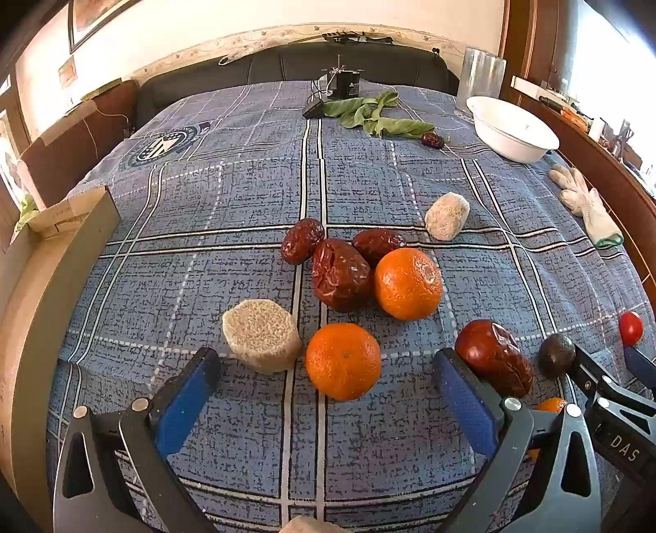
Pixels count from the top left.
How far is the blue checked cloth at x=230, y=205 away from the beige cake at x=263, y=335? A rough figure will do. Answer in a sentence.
In the real scene, the blue checked cloth at x=230, y=205 and the beige cake at x=263, y=335 are separated by 0.13 metres, point to point.
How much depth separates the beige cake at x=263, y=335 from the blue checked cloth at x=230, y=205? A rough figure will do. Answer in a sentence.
The blue checked cloth at x=230, y=205 is farther from the camera than the beige cake at x=263, y=335 by 0.08 metres.
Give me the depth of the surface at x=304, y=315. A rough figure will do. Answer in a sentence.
Measured from the camera, the surface at x=304, y=315 is 0.13 metres away.
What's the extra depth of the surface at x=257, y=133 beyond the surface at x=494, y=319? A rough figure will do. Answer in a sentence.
The surface at x=257, y=133 is more remote from the camera than the surface at x=494, y=319 by 0.15 metres.
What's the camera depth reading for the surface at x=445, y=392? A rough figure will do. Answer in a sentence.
The depth of the surface at x=445, y=392 is 0.09 metres.
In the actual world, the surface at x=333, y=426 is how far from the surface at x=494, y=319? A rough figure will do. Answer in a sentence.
The surface at x=333, y=426 and the surface at x=494, y=319 sit about 0.11 metres from each other.
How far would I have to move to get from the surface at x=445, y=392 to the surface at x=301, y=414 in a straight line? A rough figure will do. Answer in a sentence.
The straight-line distance between the surface at x=445, y=392 and the surface at x=301, y=414 is 0.06 metres.
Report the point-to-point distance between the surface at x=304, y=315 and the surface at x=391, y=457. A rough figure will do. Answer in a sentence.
The segment joining the surface at x=304, y=315 and the surface at x=391, y=457 has a length of 0.08 metres.
